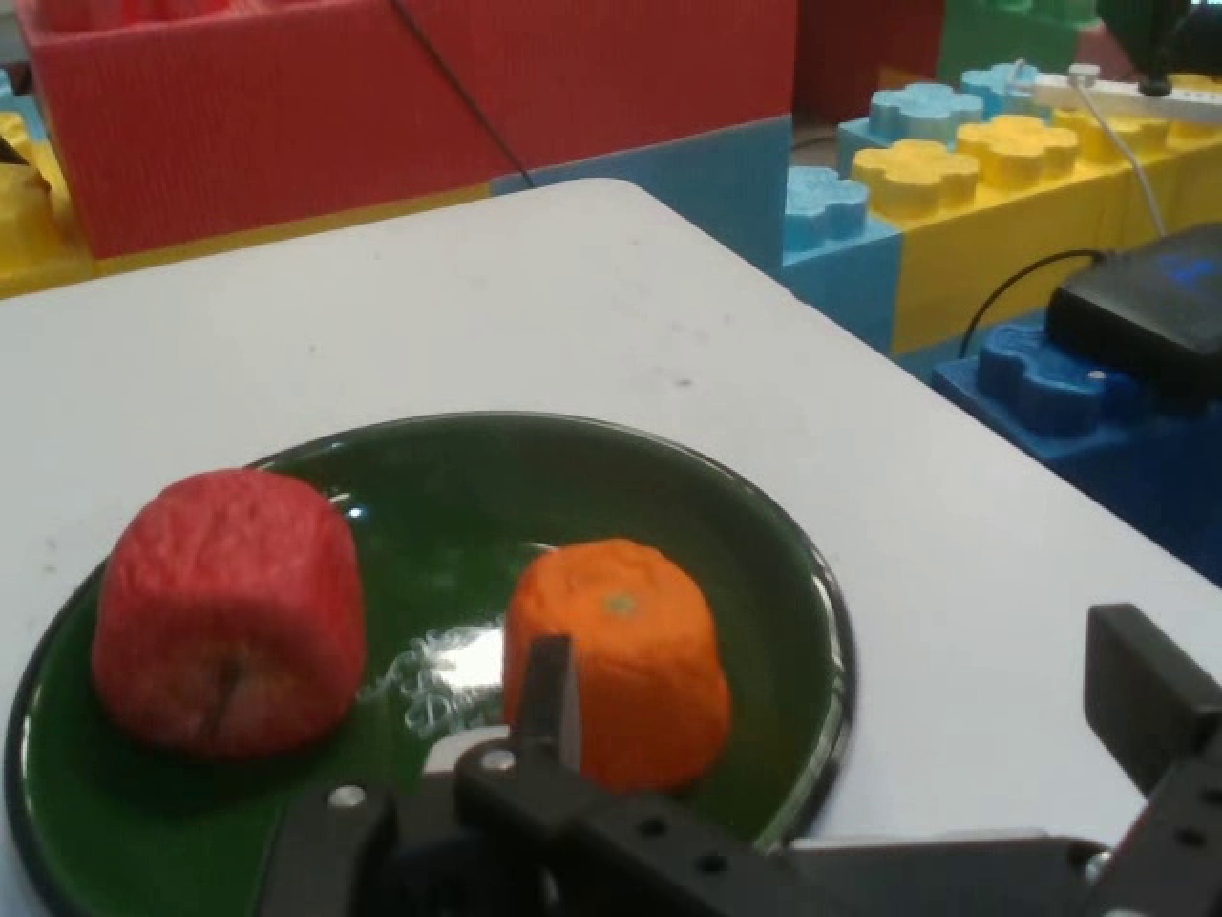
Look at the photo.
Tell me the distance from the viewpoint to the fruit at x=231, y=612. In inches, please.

Around 11.5 inches.

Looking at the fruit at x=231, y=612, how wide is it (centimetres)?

Close to 6.7 centimetres.

